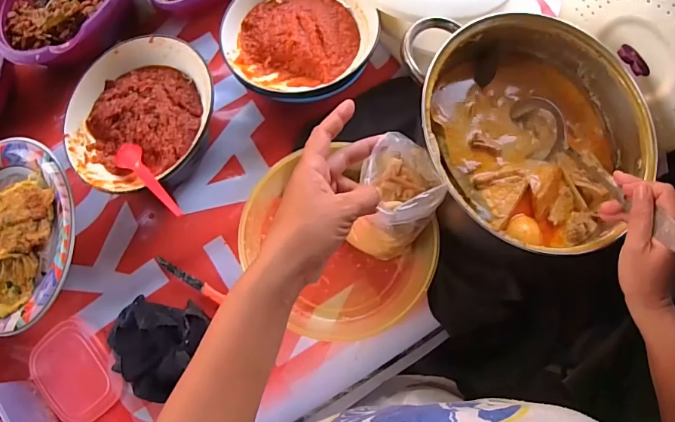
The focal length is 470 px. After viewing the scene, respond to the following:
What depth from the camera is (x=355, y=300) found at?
505mm

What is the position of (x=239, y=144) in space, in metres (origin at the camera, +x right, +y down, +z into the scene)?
(-0.115, -0.077, 0.530)

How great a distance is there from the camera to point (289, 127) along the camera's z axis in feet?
1.78

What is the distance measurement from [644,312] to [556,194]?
18.2 cm

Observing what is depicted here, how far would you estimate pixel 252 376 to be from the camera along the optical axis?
0.31 m

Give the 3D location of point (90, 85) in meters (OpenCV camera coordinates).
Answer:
(-0.277, -0.141, 0.452)

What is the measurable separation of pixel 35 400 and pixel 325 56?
1.796ft

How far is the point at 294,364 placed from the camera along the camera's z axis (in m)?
0.49

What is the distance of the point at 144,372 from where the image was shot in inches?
18.09

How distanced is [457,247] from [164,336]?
1.091 feet

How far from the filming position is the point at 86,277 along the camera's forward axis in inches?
19.46

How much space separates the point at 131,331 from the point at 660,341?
520 mm

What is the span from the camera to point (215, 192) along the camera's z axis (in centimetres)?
51.7

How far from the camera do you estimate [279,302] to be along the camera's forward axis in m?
0.32

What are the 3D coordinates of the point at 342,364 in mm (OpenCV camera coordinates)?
(3, 166, 486)

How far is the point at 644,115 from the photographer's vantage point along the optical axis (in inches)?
16.08
